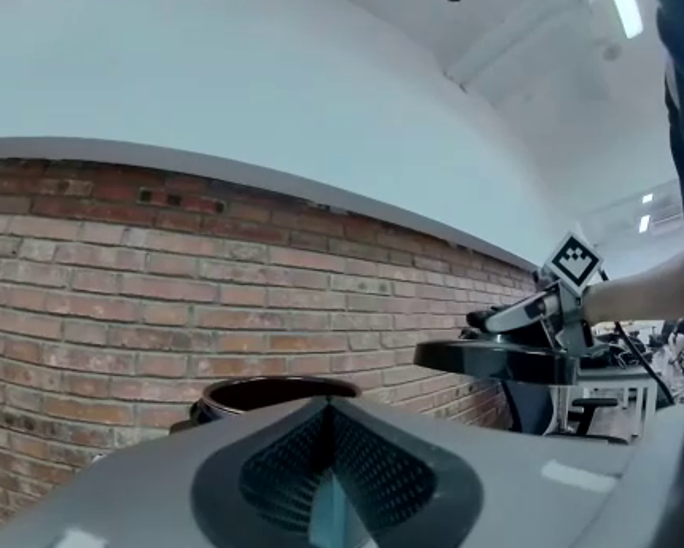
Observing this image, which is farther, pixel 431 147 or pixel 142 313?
pixel 431 147

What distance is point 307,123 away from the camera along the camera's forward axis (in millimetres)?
618

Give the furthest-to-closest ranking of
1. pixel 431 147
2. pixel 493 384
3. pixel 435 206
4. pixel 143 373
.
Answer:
pixel 493 384, pixel 431 147, pixel 435 206, pixel 143 373

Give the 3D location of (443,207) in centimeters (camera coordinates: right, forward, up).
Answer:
(38.1, 86.2, 24.9)

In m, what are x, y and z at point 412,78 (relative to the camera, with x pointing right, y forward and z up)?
(0.394, 1.077, 1.049)

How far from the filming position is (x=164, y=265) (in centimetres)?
48.3

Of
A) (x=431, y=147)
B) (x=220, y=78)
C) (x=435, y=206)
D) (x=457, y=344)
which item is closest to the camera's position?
(x=457, y=344)

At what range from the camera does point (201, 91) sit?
0.470 meters

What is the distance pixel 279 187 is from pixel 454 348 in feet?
1.820

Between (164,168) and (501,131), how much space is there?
8.035 ft

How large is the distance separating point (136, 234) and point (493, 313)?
74.0 cm

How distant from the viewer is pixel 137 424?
370 mm

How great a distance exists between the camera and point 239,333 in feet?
1.775

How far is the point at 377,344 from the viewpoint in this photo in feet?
2.429

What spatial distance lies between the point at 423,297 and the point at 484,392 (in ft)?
2.016

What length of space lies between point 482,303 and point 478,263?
0.208 m

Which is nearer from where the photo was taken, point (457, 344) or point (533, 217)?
point (457, 344)

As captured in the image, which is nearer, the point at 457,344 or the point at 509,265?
the point at 457,344

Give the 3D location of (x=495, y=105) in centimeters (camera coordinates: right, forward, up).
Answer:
(150.7, 186.6, 162.6)

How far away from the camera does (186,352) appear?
0.471 metres

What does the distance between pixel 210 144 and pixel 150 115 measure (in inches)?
6.63

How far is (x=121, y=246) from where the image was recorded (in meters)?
0.436

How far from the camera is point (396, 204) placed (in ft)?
2.373
